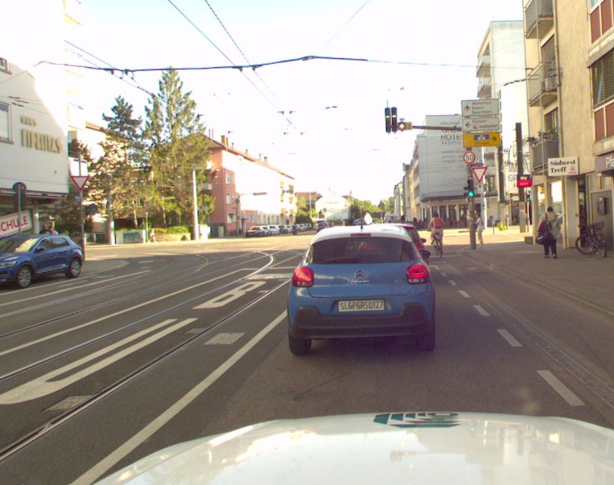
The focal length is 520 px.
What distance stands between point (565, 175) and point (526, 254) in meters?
3.40

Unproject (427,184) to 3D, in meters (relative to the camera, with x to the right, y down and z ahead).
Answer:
(17.58, -8.15, 71.89)

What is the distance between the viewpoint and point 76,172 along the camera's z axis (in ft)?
94.8

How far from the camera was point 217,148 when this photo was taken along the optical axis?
72.7 metres

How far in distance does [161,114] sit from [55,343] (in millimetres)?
56672

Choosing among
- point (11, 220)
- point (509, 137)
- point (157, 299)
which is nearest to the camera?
point (157, 299)

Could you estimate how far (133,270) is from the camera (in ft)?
67.4

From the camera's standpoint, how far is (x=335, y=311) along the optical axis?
573cm

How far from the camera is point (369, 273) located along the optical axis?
5.71 m

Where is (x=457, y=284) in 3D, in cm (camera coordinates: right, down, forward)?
(360, 99, 1171)

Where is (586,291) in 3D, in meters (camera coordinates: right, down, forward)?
(4.98, 0.87, 8.45)

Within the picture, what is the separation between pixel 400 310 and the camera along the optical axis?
5.76 m

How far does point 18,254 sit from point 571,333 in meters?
16.1

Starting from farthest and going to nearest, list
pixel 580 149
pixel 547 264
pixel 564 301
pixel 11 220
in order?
pixel 11 220 > pixel 580 149 > pixel 547 264 > pixel 564 301

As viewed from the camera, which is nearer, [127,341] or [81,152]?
[127,341]

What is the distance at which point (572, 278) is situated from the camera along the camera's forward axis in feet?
33.3

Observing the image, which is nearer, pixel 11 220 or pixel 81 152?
pixel 11 220

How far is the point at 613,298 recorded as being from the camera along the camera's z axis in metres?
7.60

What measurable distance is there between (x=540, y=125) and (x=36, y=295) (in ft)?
59.3

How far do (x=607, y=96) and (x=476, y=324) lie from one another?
28.9 ft

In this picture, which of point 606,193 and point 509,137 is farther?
point 509,137

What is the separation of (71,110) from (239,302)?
73.2 feet

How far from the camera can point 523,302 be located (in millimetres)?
8606
